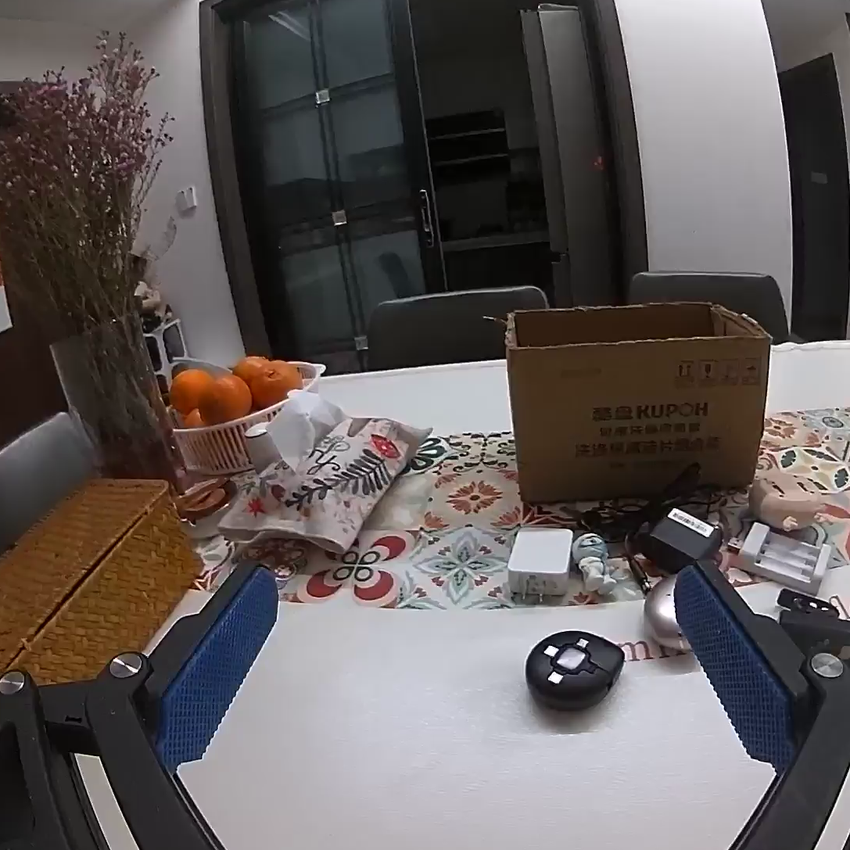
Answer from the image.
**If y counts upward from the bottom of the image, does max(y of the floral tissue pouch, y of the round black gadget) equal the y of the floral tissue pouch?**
yes

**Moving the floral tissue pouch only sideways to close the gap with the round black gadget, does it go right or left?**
right

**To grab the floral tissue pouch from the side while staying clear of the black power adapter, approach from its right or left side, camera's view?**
left

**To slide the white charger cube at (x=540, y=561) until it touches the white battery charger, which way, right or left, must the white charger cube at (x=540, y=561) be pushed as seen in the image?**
right

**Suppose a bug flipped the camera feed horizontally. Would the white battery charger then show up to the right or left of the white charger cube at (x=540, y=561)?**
left

